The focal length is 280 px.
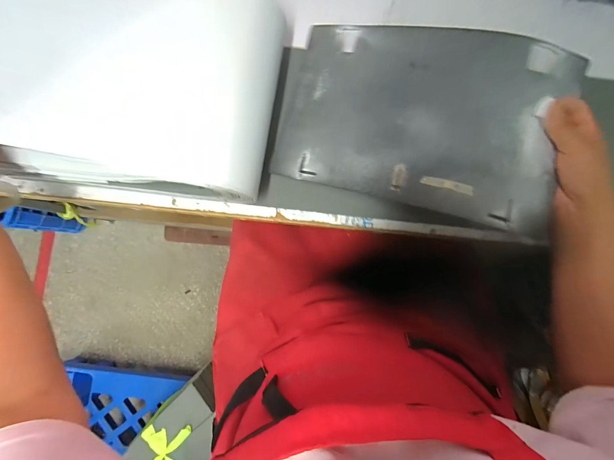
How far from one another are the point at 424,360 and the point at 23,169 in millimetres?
549

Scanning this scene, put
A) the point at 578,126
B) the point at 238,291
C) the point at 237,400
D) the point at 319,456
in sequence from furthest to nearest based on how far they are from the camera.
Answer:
the point at 238,291
the point at 237,400
the point at 578,126
the point at 319,456

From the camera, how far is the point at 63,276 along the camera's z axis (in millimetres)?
1105

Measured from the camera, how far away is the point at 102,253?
1.121m

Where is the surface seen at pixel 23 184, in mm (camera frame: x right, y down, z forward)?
(-423, -68, 416)

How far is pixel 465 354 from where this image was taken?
395 mm

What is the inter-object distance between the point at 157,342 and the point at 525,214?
1235 millimetres

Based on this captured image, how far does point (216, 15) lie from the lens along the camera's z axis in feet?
1.331

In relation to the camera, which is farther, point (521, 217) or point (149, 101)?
point (149, 101)

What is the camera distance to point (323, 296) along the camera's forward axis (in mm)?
450

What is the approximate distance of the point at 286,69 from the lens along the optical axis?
42.8 centimetres

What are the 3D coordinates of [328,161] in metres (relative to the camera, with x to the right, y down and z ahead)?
(0.029, -0.091, 0.370)

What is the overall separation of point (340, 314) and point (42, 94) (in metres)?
0.589

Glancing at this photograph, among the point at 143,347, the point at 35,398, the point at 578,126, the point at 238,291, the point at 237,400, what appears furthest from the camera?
the point at 143,347

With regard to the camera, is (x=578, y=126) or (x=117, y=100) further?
(x=117, y=100)

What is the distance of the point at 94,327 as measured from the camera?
110.1 cm

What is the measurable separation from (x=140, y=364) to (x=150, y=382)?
11.9cm

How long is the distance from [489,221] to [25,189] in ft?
2.091

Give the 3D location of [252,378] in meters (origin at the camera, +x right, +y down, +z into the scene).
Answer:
(-0.074, 0.202, 0.379)

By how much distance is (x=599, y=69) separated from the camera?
450 millimetres

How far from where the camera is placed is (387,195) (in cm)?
34.4

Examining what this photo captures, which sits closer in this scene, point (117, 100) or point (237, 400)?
point (237, 400)

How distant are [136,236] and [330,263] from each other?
0.970 meters
